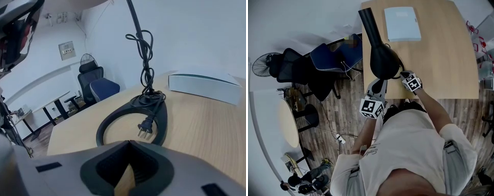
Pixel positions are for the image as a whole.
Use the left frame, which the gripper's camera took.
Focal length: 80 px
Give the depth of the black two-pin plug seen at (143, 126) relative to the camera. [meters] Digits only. 0.13
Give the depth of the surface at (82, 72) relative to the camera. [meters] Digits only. 1.30
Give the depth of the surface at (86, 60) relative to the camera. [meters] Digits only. 1.92
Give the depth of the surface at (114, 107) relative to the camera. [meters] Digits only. 0.28
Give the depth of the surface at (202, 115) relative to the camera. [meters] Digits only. 0.12
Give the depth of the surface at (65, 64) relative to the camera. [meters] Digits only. 2.01
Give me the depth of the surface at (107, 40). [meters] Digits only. 1.36
